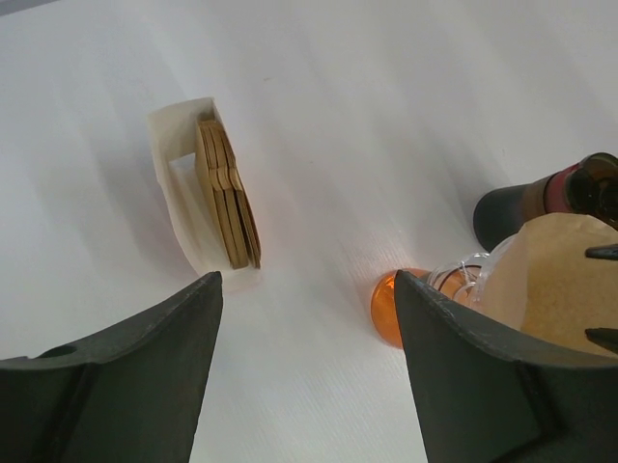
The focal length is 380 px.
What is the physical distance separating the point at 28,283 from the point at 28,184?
9.9 centimetres

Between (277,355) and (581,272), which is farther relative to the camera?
(277,355)

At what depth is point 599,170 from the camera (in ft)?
1.086

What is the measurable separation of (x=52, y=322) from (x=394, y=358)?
13.67 inches

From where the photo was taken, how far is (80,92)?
40.2 centimetres

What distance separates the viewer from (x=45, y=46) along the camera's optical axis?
0.404m

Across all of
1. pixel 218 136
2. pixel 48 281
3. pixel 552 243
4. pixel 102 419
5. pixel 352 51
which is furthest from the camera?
pixel 352 51

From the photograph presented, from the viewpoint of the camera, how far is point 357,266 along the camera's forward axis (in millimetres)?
425

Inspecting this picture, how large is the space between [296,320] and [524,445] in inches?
13.58

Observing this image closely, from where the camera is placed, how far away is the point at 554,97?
523mm

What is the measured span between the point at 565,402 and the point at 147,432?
0.081 meters

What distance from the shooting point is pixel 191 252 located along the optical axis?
0.380 metres

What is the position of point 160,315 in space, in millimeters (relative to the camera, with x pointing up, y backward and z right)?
(-21, -99, -40)

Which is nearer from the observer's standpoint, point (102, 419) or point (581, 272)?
point (102, 419)

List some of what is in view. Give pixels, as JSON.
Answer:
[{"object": "white holder", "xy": [174, 159]}]

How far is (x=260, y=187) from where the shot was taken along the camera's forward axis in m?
0.421

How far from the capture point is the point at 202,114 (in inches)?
12.10

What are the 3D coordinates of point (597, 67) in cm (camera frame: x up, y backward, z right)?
(24.6, -54.9, 41.9)
